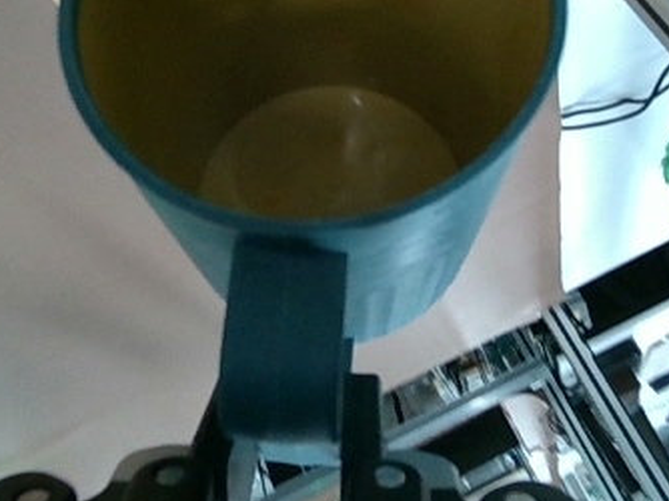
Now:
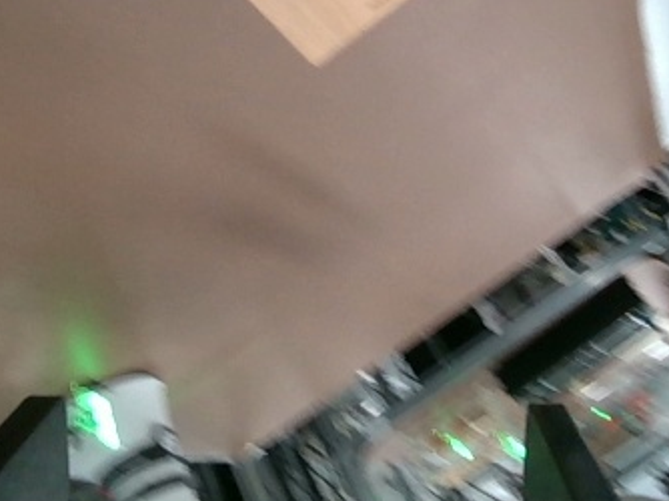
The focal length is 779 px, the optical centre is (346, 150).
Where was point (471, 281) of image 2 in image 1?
hidden
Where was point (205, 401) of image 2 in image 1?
hidden
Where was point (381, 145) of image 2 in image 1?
hidden
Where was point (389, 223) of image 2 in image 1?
hidden
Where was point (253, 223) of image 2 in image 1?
[82, 307]
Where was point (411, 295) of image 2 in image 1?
hidden
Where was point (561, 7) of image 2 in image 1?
hidden
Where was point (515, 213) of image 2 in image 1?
[394, 333]
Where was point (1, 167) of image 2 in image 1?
out of view
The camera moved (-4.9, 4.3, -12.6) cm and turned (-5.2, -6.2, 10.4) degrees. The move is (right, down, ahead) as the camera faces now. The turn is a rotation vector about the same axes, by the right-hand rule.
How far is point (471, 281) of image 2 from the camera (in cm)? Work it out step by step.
Match in image 1: hidden, so can't triangulate
Depth by eye ≈ 168.1 cm
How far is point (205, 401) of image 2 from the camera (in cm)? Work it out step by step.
Match in image 1: hidden, so can't triangulate
Depth by eye ≈ 145.6 cm
